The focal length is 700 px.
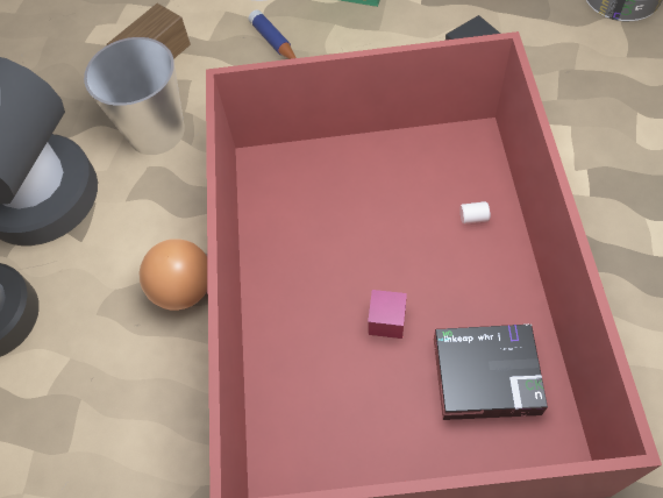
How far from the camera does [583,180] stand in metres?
0.72

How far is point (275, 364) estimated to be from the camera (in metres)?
0.64

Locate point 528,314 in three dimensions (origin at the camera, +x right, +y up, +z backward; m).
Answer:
(0.181, -0.060, -0.651)

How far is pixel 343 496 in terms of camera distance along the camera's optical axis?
0.47m

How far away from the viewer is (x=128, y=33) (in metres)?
0.80

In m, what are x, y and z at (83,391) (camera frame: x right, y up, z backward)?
(-0.227, -0.130, -0.644)

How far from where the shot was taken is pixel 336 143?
0.76m

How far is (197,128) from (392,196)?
0.777ft

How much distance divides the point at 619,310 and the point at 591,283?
0.451 ft

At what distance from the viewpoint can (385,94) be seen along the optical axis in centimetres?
71.1

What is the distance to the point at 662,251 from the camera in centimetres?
67.6

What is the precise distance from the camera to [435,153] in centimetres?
74.4

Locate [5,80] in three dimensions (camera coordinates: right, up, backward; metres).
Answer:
(-0.294, 0.151, -0.624)

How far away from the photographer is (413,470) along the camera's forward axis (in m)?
0.59
